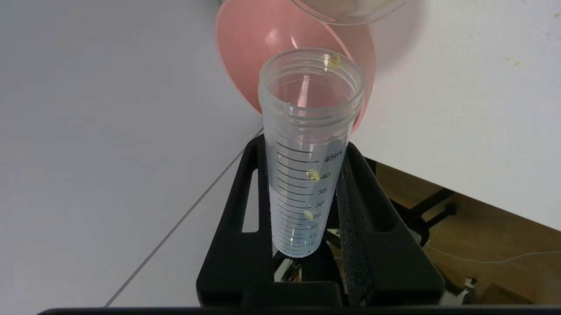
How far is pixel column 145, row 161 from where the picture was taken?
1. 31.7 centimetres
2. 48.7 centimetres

1.

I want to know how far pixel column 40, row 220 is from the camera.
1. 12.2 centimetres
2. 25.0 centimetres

2.

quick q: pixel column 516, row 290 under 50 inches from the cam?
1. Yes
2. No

2.

